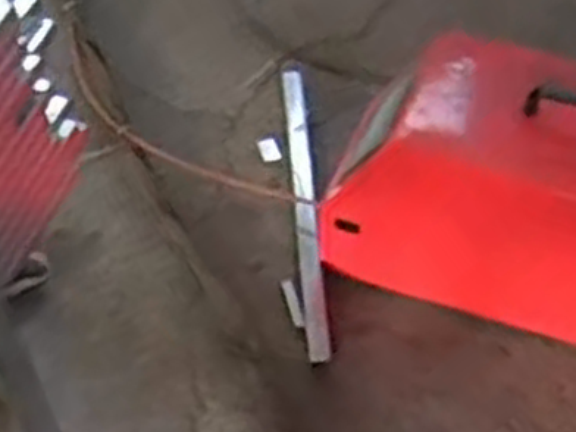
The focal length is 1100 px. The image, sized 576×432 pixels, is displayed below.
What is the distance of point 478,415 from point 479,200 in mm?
320

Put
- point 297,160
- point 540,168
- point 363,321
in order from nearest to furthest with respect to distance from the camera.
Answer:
point 540,168, point 363,321, point 297,160

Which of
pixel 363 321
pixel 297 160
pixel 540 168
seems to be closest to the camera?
pixel 540 168

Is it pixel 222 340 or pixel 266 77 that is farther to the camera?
pixel 266 77

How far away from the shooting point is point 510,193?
161.4 cm

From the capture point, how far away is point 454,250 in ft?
5.650

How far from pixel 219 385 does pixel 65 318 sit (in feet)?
0.970

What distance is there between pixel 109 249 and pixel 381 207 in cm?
46.6

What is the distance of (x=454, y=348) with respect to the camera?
1714 mm

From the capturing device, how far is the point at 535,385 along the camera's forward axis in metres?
1.675

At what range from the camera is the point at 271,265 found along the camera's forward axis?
1824 millimetres

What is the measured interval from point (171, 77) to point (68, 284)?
0.521 m

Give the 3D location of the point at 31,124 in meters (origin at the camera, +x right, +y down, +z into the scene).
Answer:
(-0.252, -0.090, 1.074)

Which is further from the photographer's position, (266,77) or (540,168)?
(266,77)

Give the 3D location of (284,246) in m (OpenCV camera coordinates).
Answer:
(-0.006, 0.051, 1.851)

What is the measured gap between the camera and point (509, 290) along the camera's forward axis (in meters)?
1.726

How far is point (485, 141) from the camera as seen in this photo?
1606 millimetres

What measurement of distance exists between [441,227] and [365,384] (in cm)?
27.0

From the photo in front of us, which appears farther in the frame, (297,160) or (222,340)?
(297,160)

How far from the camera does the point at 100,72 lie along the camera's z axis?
2139 mm

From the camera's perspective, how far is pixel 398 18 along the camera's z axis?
231.8cm

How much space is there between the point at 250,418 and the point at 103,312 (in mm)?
325

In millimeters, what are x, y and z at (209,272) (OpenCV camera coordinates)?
(-130, 93, 1813)
